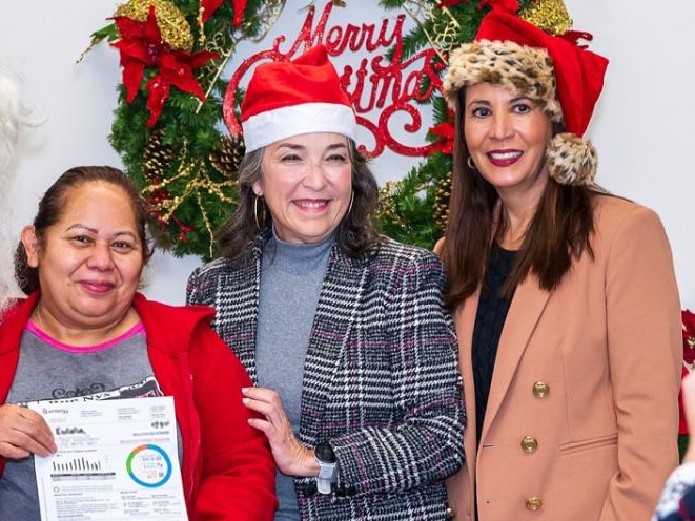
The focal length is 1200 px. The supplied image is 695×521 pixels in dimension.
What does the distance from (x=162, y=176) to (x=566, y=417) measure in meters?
1.74

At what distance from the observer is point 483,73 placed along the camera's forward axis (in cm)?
304

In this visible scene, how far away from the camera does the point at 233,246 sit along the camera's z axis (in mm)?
3090

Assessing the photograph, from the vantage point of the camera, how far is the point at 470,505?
295cm

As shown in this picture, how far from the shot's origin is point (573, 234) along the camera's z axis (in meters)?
2.97

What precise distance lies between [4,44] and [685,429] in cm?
268

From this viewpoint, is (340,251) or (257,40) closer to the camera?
(340,251)

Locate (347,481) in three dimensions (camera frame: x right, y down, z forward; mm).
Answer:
(-1, 490, 2690)

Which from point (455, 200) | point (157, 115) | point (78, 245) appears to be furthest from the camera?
point (157, 115)

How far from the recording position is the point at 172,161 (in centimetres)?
404

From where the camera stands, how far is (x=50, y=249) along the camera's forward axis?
2.66m

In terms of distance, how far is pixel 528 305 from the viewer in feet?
9.63

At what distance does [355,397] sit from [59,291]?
722 millimetres

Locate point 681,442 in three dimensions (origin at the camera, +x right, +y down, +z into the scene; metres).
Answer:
(1.11, 0.61, 4.14)

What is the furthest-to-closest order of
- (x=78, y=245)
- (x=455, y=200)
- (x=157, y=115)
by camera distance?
(x=157, y=115) → (x=455, y=200) → (x=78, y=245)

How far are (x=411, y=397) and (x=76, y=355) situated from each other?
78cm

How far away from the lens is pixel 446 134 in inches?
159

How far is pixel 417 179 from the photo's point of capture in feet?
13.3

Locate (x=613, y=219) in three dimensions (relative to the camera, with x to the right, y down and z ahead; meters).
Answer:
(0.63, -0.10, 2.95)

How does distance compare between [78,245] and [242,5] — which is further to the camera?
[242,5]

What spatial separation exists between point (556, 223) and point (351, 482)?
832 mm

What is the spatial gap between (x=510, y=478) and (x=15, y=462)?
3.76ft

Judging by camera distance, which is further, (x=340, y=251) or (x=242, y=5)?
(x=242, y=5)
